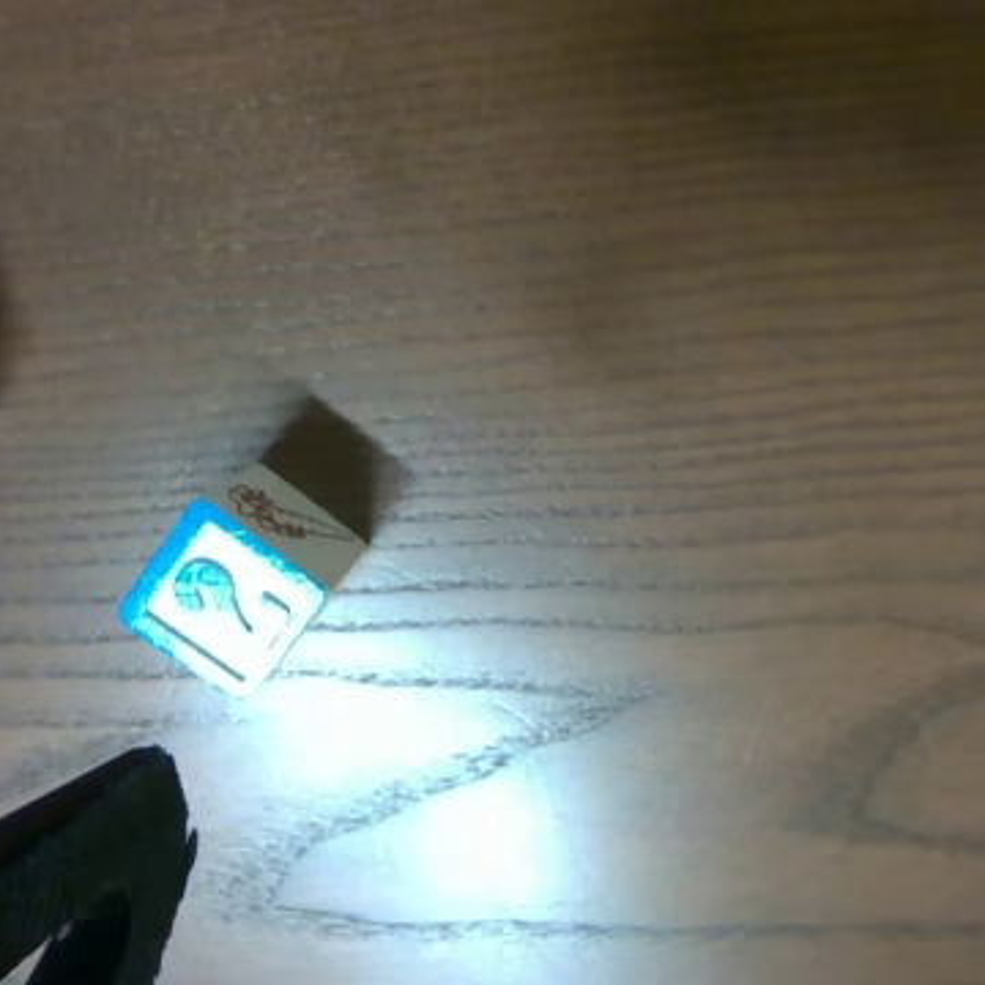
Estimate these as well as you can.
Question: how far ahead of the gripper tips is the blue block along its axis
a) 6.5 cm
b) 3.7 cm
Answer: a

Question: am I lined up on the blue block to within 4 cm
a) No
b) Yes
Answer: a

